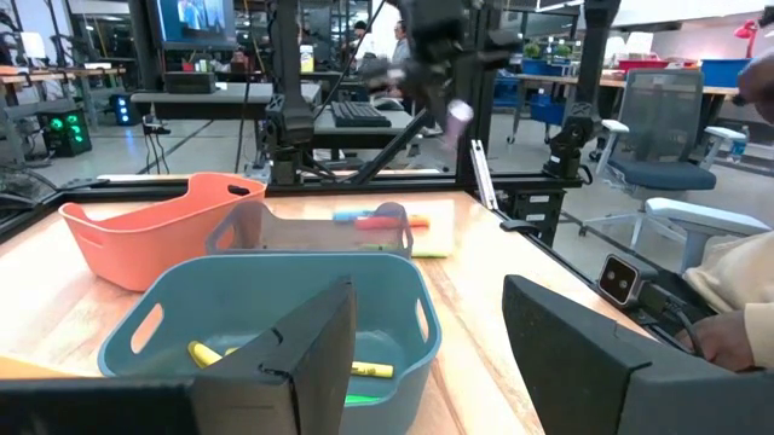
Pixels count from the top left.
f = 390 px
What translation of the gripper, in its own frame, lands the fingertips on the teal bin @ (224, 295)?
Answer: 15.4 centimetres left / 11.9 centimetres down / 19.8 centimetres forward
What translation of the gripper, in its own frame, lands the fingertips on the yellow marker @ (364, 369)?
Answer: 3.2 centimetres left / 16.6 centimetres down / 16.2 centimetres forward
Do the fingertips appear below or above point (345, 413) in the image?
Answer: above
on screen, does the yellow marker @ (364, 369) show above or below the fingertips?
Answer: below
